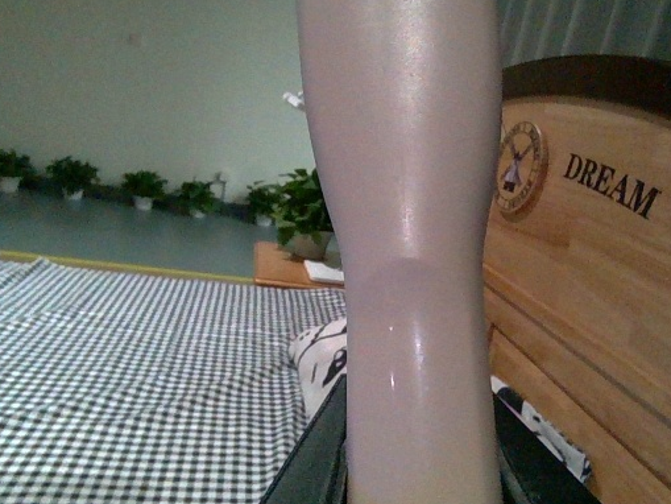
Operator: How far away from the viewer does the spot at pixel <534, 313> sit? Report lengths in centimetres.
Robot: 81.4 centimetres.
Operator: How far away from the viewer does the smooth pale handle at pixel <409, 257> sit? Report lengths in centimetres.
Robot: 8.0 centimetres.
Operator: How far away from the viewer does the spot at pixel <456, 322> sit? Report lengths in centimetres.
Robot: 7.7 centimetres.
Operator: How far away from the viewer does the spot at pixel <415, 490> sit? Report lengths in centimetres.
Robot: 6.7 centimetres.
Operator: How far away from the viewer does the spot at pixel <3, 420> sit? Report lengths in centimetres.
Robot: 83.2 centimetres.
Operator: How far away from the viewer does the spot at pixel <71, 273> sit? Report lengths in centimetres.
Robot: 149.5 centimetres.
